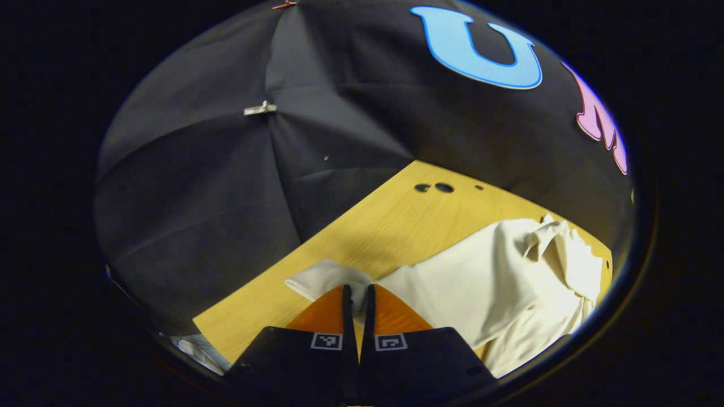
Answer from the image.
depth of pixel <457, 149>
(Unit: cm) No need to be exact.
45cm
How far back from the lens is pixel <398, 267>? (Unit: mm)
243mm
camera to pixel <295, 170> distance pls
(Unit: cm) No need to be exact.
59cm
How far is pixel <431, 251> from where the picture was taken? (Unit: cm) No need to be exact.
26cm
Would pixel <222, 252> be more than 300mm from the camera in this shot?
yep
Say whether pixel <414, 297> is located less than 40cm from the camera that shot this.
yep
